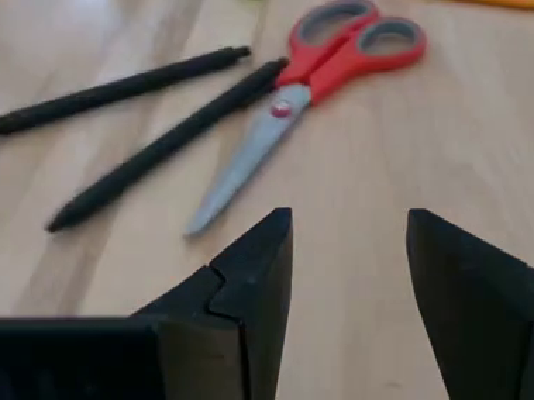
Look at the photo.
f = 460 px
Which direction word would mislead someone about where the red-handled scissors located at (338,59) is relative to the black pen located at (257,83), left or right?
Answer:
Left
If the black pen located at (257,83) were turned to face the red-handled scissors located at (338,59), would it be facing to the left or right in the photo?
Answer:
Right
